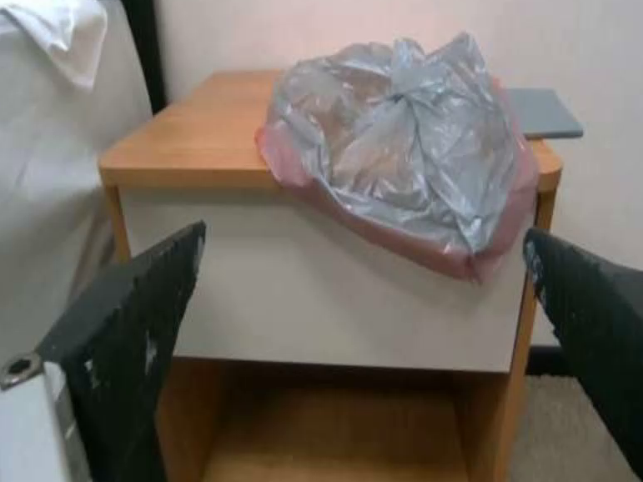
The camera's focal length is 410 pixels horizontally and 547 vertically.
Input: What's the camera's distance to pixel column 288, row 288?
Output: 37.5cm or so.
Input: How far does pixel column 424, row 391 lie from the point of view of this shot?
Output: About 65.8cm.
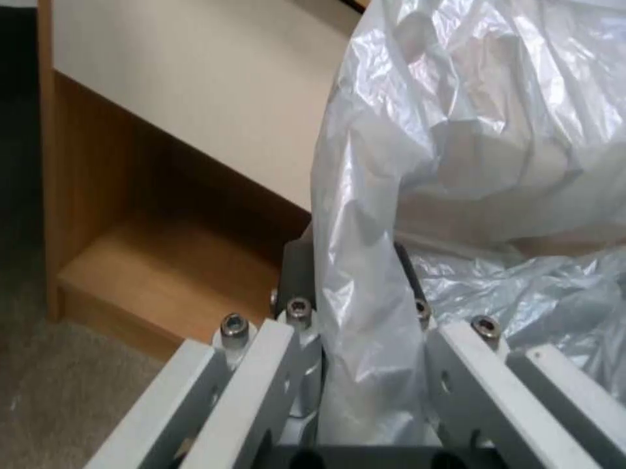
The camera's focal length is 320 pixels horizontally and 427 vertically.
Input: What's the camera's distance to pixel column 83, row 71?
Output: 28.9cm or so.
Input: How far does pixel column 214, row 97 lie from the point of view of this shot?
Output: About 28.6cm.
